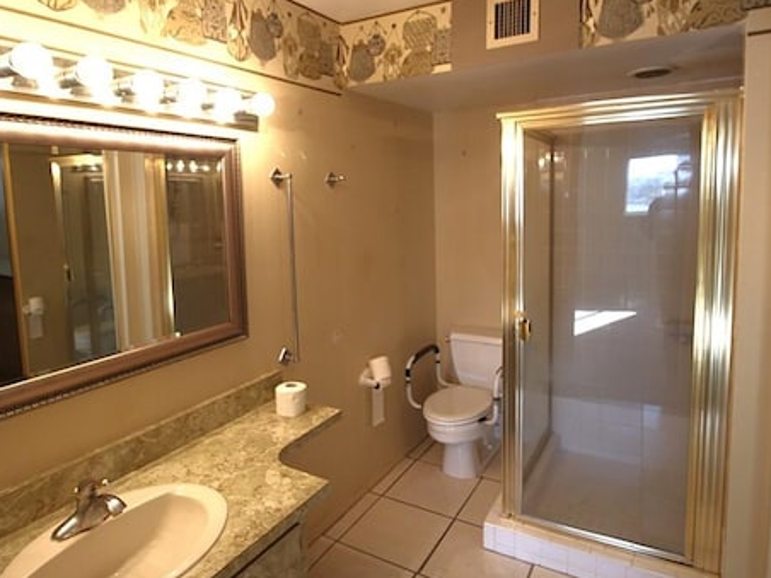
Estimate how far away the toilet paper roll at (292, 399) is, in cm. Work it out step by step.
Edge pixels: (290, 381), (290, 418)
Physical span ≈ 14.0 cm
Span in the image = 418 − 381 = 37 px
Focal length ≈ 510 px
Distance from the camera = focal length × physical span ÷ span in the image = 510 × 14.0 ÷ 37 = 193.0 cm
